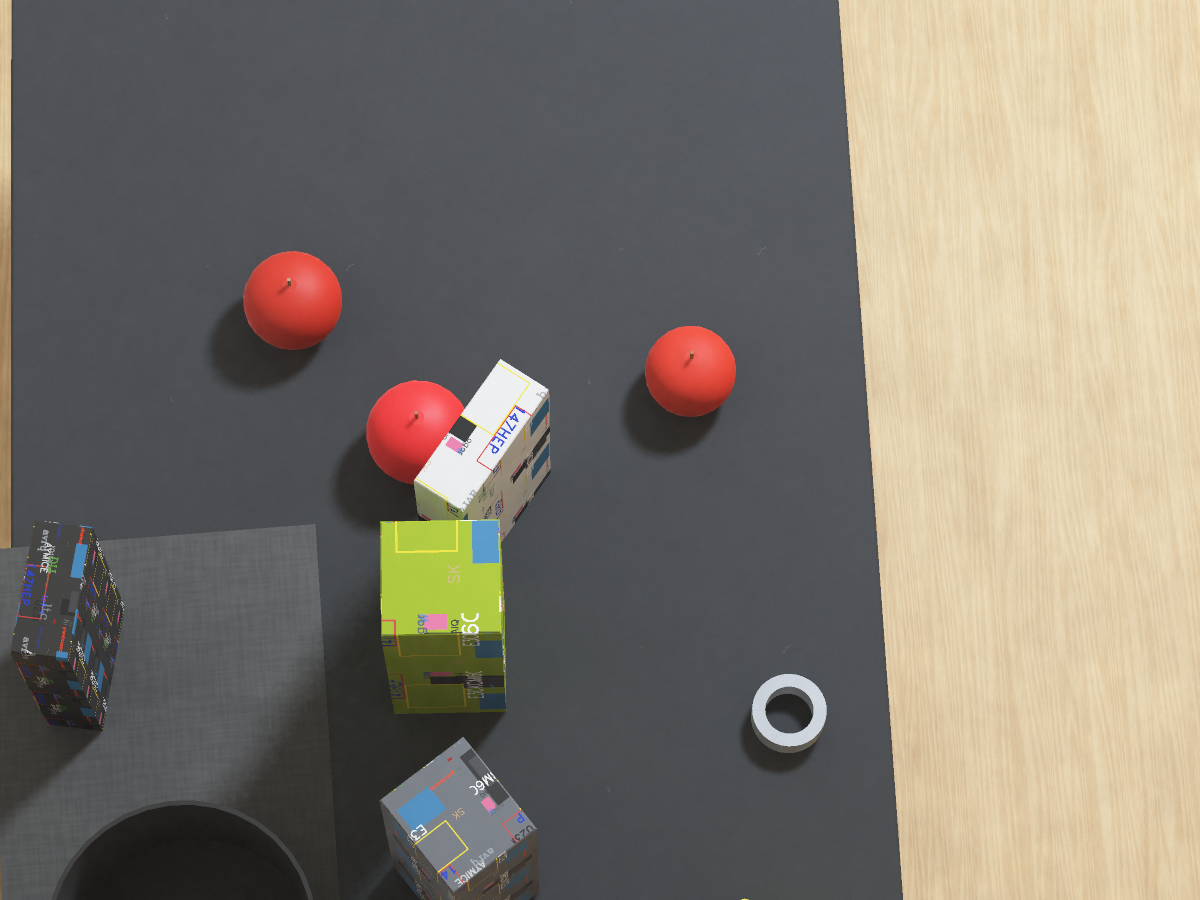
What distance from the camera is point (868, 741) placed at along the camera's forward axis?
100.61 inches

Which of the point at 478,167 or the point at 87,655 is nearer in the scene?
the point at 87,655

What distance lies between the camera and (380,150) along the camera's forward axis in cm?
268.4

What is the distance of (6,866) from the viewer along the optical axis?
2524 mm

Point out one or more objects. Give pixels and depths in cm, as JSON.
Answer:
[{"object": "box", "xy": [460, 832], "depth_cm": 233.9}]

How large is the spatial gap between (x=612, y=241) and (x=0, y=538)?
78.4 centimetres

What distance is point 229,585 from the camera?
2.585m

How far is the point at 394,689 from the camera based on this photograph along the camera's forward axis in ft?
8.191

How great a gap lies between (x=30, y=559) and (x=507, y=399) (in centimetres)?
31.5

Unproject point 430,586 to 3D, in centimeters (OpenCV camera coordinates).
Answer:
(-10.5, 8.4, 238.2)

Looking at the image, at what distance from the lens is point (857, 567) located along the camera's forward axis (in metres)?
2.593

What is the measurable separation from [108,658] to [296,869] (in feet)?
0.698

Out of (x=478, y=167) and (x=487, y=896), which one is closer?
(x=487, y=896)

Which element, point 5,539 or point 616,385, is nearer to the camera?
point 616,385

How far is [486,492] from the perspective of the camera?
2.452 meters

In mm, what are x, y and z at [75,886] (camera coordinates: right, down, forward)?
(-334, 278, 2460)

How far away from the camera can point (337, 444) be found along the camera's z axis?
2.617 m

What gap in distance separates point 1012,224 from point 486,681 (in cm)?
99.5
